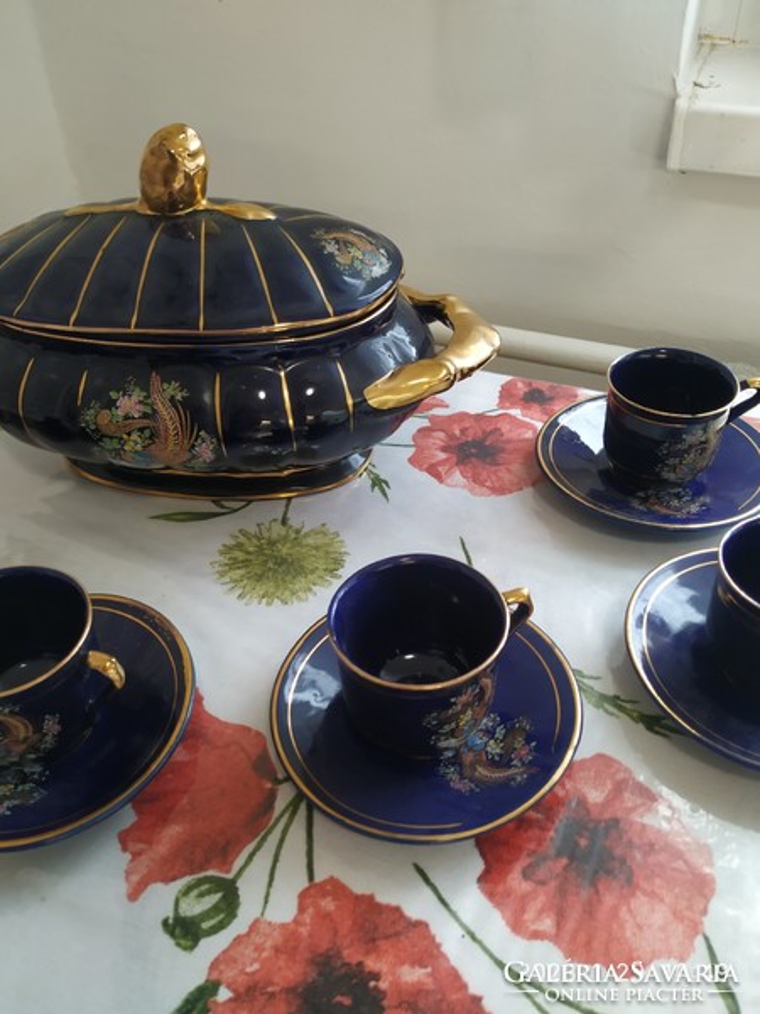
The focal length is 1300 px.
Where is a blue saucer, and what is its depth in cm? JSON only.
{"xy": [433, 785], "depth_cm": 50.3}
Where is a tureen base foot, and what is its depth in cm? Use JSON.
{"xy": [227, 482], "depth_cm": 66.8}
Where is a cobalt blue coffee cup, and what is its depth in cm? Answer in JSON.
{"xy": [421, 649], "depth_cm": 55.9}
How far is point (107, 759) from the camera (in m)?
0.520
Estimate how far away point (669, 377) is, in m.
0.670
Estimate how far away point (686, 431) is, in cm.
61.6
